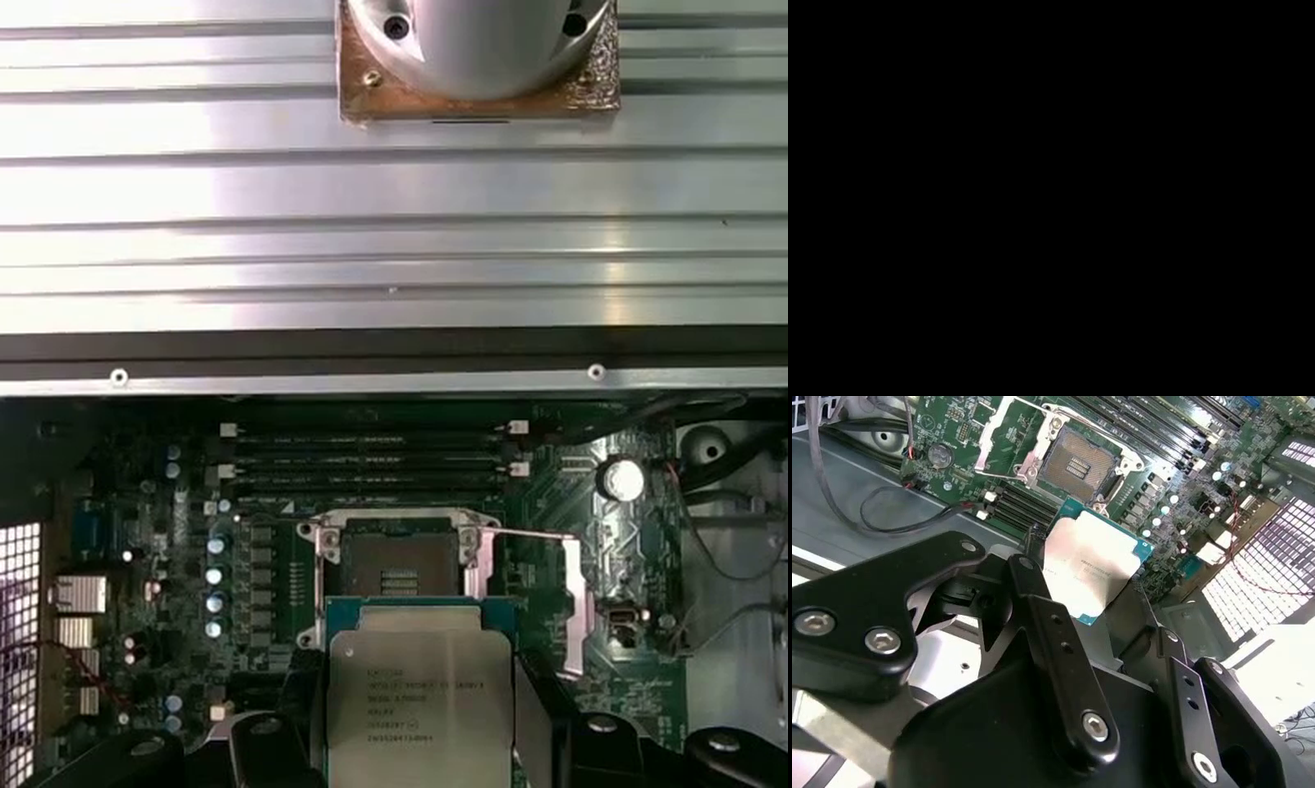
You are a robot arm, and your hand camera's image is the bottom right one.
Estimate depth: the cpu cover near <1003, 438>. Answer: Estimated at 0.280m.
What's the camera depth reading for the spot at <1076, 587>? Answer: Its depth is about 0.159m.
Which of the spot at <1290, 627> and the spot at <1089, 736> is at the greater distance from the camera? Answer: the spot at <1290, 627>
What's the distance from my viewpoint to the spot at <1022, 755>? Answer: That's 0.060m.
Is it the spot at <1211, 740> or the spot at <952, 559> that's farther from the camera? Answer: That would be the spot at <952, 559>.
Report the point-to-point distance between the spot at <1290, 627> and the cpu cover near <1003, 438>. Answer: Roughly 0.266m.
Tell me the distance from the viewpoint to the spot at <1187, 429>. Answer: I'd say 0.271m.
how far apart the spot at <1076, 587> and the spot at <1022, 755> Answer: My estimate is 0.105m.
